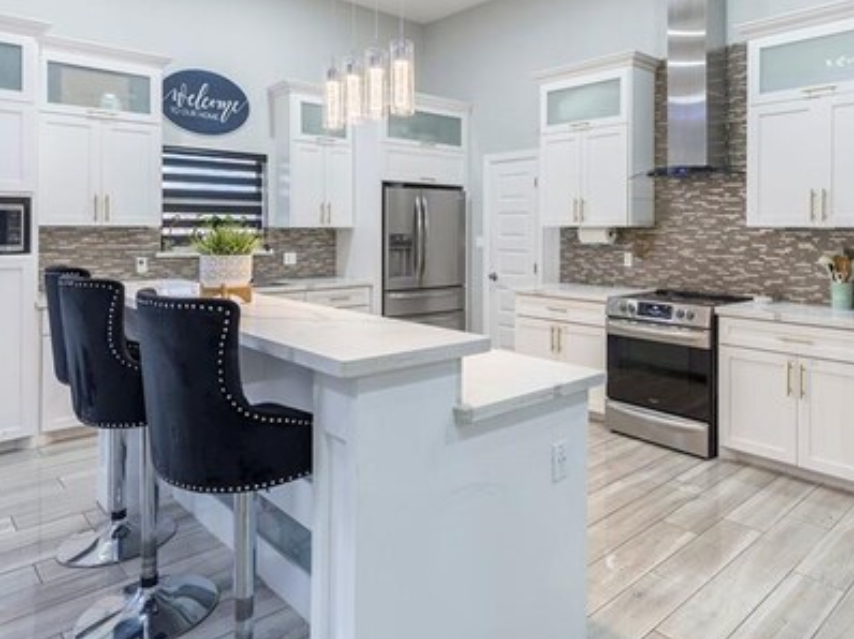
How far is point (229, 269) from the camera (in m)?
2.68
